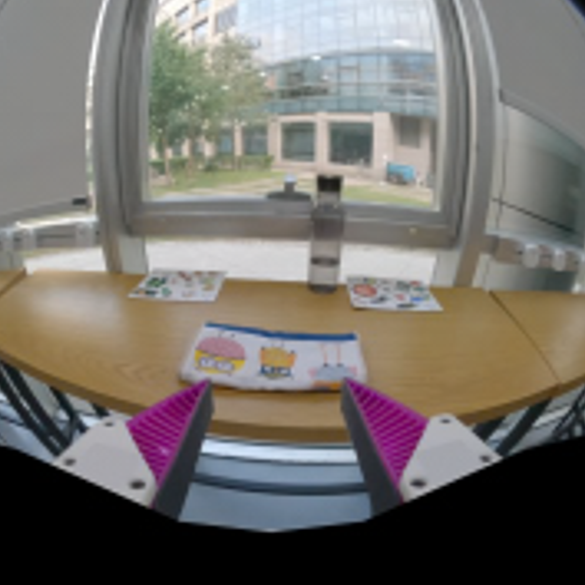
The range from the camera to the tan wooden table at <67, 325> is 462 millimeters.
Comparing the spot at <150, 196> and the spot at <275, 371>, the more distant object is the spot at <150, 196>.
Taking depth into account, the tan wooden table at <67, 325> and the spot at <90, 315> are 60 millimeters apart.
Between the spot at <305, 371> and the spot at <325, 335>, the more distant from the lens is the spot at <325, 335>.
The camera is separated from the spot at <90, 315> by 505 millimeters.
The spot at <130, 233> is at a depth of 704 millimeters.
